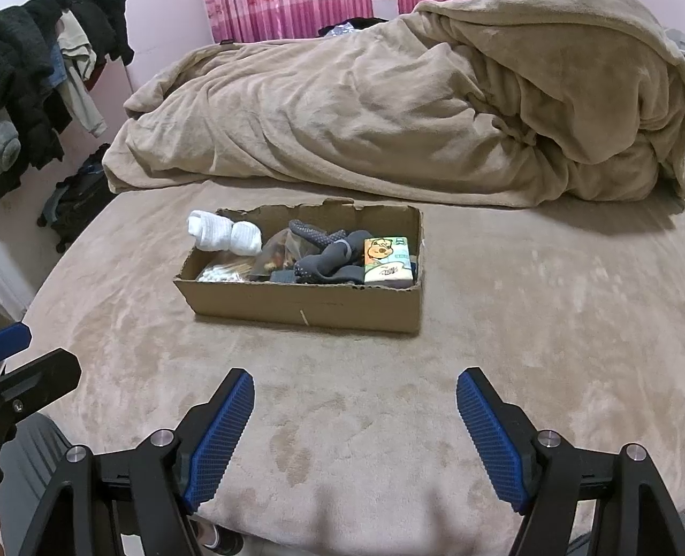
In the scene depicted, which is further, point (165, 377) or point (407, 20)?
point (407, 20)

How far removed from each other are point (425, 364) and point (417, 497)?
0.12m

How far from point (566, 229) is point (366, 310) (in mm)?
345

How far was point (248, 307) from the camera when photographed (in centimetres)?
32.7

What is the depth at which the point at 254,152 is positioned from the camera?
51.3 centimetres

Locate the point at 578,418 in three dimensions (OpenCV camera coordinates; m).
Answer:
(0.218, 0.130, 0.227)

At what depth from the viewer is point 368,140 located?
438mm

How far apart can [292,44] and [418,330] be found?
30.55 inches

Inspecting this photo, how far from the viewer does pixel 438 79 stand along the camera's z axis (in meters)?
0.38

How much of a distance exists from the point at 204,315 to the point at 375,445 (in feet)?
0.78

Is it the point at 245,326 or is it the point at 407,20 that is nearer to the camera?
the point at 245,326

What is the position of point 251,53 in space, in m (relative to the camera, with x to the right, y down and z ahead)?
(-0.241, -0.582, 0.687)

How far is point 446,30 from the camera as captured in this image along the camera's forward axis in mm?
414

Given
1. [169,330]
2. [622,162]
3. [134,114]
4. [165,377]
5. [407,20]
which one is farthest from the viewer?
[134,114]

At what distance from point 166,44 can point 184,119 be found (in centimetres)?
211.2

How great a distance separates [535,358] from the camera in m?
0.28

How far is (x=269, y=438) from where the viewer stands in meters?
0.26

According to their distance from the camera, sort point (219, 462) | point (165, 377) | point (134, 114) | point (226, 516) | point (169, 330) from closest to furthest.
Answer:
point (219, 462), point (226, 516), point (165, 377), point (169, 330), point (134, 114)

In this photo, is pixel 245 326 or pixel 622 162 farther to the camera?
pixel 622 162

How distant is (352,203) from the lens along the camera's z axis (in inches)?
14.29

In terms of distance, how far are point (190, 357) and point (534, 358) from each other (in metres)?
0.36

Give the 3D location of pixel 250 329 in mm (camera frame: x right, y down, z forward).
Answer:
(-99, 55, 341)

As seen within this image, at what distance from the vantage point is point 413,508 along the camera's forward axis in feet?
0.70
